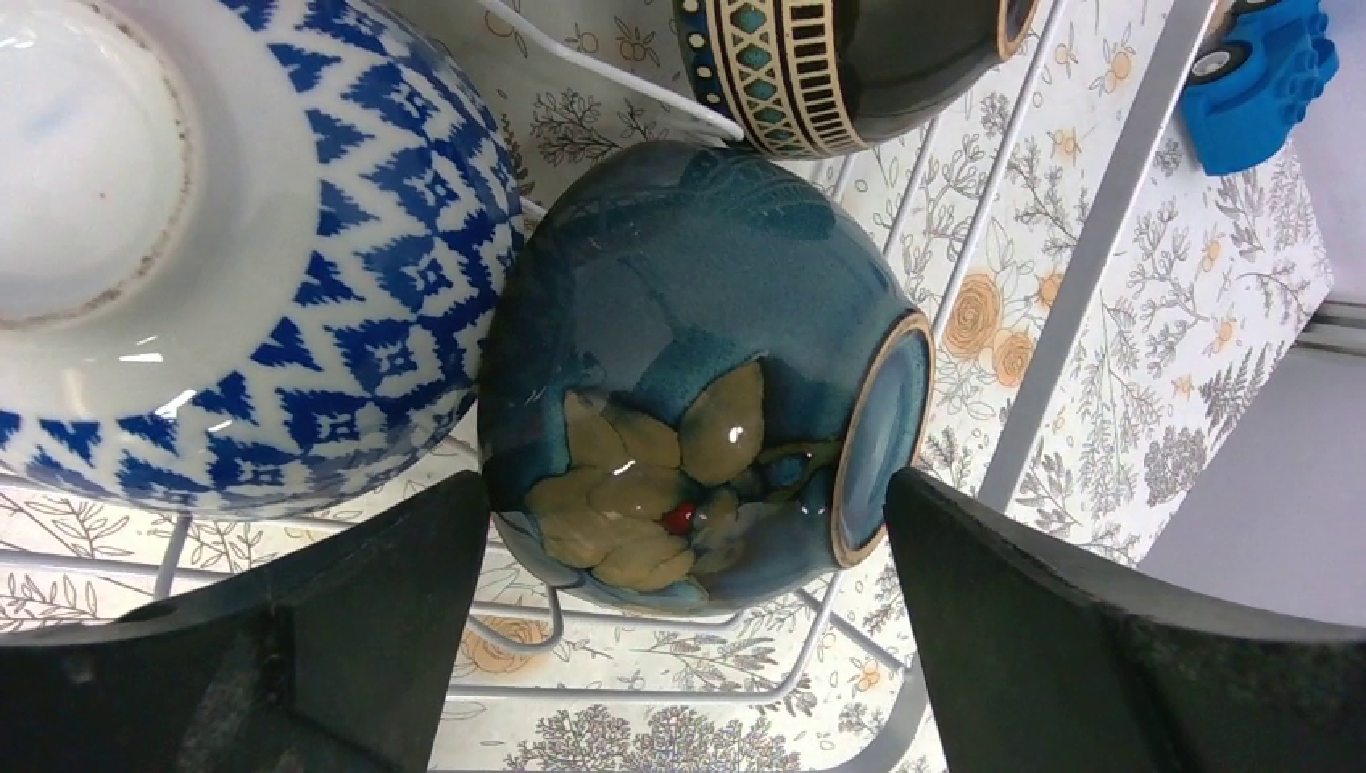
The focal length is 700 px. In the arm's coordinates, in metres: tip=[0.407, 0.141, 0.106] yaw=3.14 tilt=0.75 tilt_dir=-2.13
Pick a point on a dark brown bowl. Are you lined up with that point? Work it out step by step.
Dark brown bowl: at (840, 73)
Going straight down, the gripper lands at: (685, 479)
Gap right in the image ≈ 0.039 m
Gap up in the image ≈ 0.083 m
Image right, in the arm's axes = (cos(yaw), sin(yaw)) = (cos(3.14), sin(3.14)) = (-1.000, 0.002)
Image up, in the arm's axes = (-sin(yaw), cos(yaw)) = (-0.002, -1.000)
Move = gap right × image right + gap up × image up = 0.039 × (-1.000, 0.002) + 0.083 × (-0.002, -1.000) = (-0.039, -0.083) m
Goal = tip + move = (0.407, 0.141) + (-0.039, -0.083) = (0.368, 0.058) m
Distance to move = √((-0.039)² + (-0.083)²) = 0.092 m
Lined up (within 0.02 m)? 0.092 ≥ 0.02, so no
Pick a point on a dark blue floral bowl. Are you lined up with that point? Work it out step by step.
Dark blue floral bowl: at (693, 371)
Going straight down, the gripper lands at: (685, 479)
Gap right in the image ≈ -0.005 m
Gap up in the image ≈ 0.027 m
Image right, in the arm's axes = (cos(yaw), sin(yaw)) = (cos(3.14), sin(3.14)) = (-1.000, 0.002)
Image up, in the arm's axes = (-sin(yaw), cos(yaw)) = (-0.002, -1.000)
Move = gap right × image right + gap up × image up = -0.005 × (-1.000, 0.002) + 0.027 × (-0.002, -1.000) = (0.005, -0.027) m
Goal = tip + move = (0.407, 0.141) + (0.005, -0.027) = (0.412, 0.114) m
Distance to move = √(0.005² + (-0.027)²) = 0.027 m
Lined up (within 0.02 m)? 0.027 ≥ 0.02, so no
